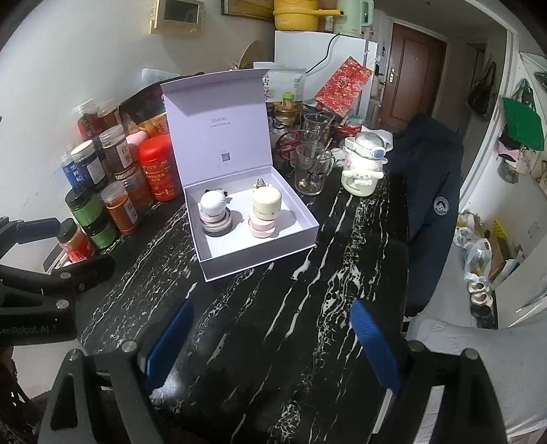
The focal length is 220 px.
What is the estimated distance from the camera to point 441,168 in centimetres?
46.7

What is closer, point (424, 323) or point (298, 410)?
point (298, 410)

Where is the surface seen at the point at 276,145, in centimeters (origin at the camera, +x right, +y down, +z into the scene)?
(0.8, -20.8, 57.6)

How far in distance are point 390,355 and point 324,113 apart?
36.10 inches

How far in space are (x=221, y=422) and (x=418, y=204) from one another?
68.6 cm

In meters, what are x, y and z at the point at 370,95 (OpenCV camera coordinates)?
(0.485, -0.646, 0.904)

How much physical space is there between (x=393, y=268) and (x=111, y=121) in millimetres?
742

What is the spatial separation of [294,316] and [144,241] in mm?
364

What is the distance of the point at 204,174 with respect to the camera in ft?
1.60

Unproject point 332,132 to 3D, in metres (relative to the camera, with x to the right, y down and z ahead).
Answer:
(0.238, -0.365, 0.818)

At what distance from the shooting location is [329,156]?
1.693ft

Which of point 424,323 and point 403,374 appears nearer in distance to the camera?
point 403,374

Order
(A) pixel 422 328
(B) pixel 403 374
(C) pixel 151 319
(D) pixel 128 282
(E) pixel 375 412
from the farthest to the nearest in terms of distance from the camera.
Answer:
(A) pixel 422 328 > (D) pixel 128 282 > (C) pixel 151 319 > (E) pixel 375 412 > (B) pixel 403 374

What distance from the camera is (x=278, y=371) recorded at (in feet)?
0.89

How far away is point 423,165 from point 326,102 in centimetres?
49.2

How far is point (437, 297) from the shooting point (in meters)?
1.09

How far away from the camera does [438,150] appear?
480 mm

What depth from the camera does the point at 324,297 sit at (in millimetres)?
362

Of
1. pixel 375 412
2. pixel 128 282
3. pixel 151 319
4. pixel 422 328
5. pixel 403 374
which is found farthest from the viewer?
pixel 422 328

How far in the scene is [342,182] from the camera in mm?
571

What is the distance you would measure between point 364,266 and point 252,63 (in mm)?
754

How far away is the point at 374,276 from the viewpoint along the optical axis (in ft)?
1.28

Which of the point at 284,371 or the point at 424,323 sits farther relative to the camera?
the point at 424,323
